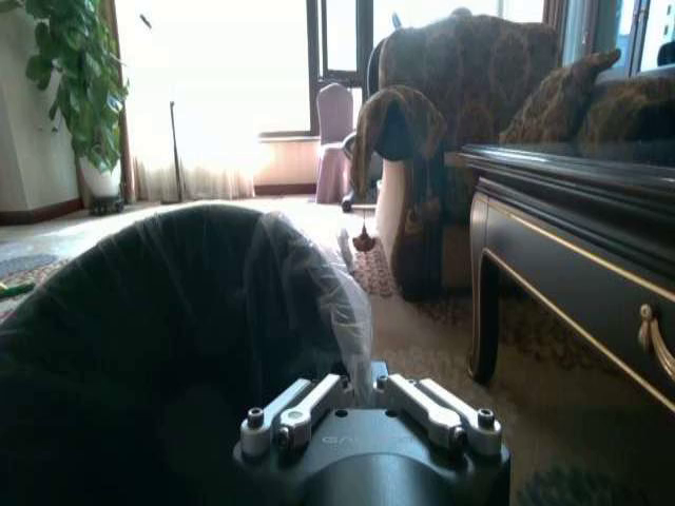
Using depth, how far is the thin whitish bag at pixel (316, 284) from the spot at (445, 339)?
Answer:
The distance is about 3.5 feet.
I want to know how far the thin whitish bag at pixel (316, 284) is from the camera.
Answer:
About 0.7 feet from the camera.
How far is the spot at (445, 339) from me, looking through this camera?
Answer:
Depth: 3.9 feet.
